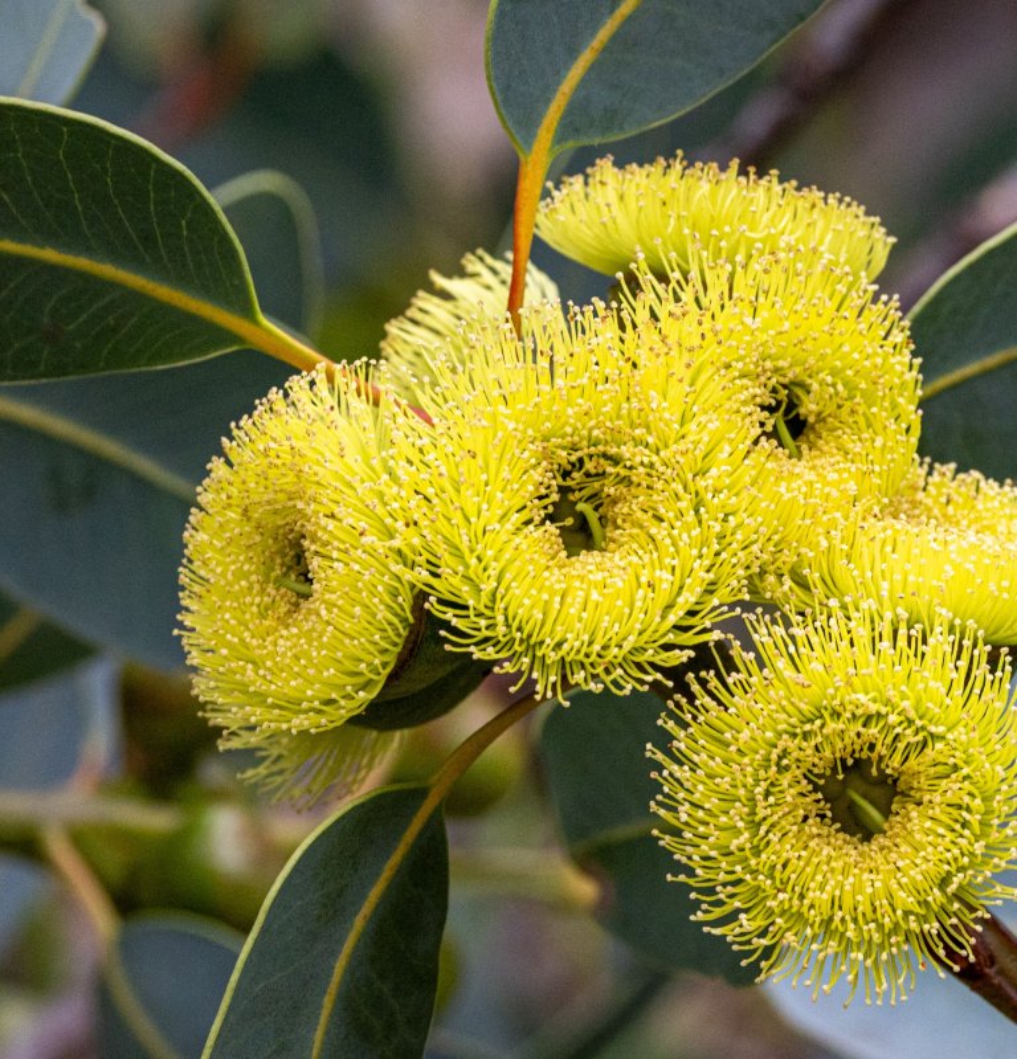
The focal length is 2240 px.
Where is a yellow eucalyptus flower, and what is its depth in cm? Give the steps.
Position in the image: (295, 569)
Opposite edges: (272, 768), (319, 375)
Size in the image = √((319 - 272)² + (768 - 375)²) = 396 px
Actual size ≈ 4.6 cm
Depth = focal length · actual size / size in the image = 2240 · 4.6 / 396 = 26.0 cm
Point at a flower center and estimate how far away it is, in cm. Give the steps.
Position in the image: (579, 507)
Opposite edges: (579, 553), (580, 458)
Size in the image = √((580 - 579)² + (553 - 458)²) = 95 px
Actual size ≈ 1.1 cm
Depth = focal length · actual size / size in the image = 2240 · 1.1 / 95 = 25.9 cm
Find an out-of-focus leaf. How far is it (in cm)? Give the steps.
Position in the image: (625, 829)
Opposite edges: (572, 696), (686, 969)
Size in the image = √((686 - 572)² + (969 - 696)²) = 296 px
Actual size ≈ 4.6 cm
Depth = focal length · actual size / size in the image = 2240 · 4.6 / 296 = 34.8 cm
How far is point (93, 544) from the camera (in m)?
0.359
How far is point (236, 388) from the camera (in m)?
0.336
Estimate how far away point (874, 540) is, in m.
0.258
